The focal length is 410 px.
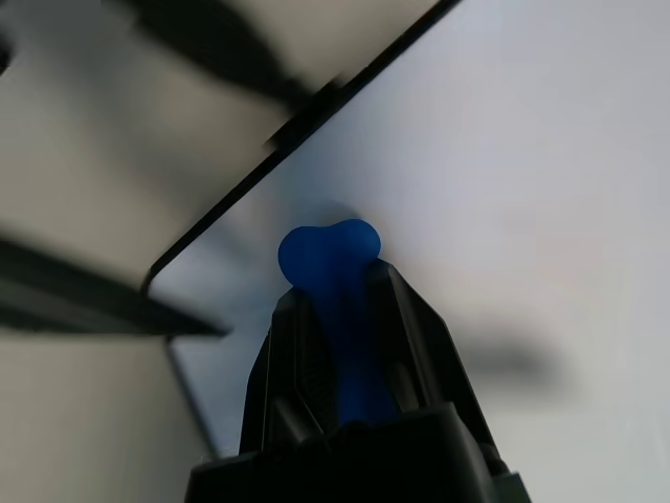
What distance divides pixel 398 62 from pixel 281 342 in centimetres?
9.7

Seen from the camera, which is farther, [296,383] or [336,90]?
[336,90]

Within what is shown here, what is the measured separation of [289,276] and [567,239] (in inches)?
3.29

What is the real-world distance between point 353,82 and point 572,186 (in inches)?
3.06

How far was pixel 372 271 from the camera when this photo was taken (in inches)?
4.64

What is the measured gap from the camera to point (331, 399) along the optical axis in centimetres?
11.0

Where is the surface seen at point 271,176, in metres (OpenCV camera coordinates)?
(-0.022, -0.028, 0.157)

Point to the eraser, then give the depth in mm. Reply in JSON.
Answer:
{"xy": [332, 248], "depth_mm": 125}

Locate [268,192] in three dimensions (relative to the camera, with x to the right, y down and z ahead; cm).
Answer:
(-2.3, -2.2, 15.7)

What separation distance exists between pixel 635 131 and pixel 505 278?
5.3cm

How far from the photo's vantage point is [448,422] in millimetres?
61

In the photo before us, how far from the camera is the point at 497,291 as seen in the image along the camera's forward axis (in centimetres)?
13.0

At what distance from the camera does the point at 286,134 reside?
0.508ft

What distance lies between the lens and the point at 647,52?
0.11 metres

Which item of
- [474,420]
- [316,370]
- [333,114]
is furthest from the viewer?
[333,114]

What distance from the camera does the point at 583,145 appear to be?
0.12 metres

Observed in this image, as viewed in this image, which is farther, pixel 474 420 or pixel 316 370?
pixel 316 370

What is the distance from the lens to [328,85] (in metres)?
0.15
